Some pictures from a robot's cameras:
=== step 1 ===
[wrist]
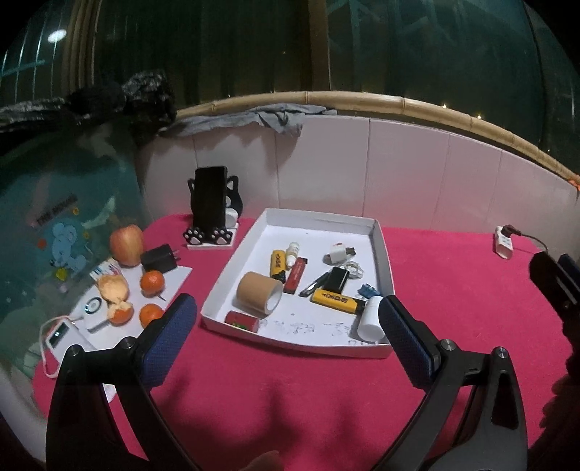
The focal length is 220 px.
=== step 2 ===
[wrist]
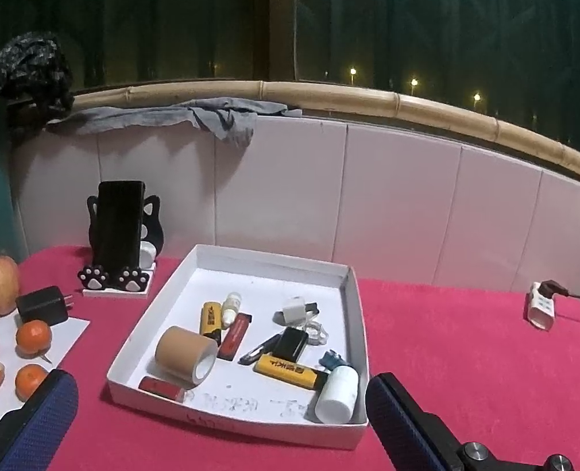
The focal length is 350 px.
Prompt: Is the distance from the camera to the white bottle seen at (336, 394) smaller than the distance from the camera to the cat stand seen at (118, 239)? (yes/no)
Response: Yes

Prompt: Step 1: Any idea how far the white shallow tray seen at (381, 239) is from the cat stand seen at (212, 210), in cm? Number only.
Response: 35

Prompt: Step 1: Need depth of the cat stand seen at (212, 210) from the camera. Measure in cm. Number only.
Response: 45

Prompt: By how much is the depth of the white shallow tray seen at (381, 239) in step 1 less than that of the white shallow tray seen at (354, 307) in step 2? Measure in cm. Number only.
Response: 7

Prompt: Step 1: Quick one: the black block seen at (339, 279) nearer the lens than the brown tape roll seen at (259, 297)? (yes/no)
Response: No

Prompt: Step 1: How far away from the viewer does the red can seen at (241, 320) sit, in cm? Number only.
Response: 27

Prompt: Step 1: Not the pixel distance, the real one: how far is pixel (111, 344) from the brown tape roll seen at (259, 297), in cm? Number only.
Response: 25

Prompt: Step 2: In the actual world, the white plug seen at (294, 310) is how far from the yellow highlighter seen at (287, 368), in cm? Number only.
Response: 9

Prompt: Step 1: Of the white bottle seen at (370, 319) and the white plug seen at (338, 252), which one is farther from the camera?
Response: white plug

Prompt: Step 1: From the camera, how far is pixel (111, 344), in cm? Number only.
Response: 23

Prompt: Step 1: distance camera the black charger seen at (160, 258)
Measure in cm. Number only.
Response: 36

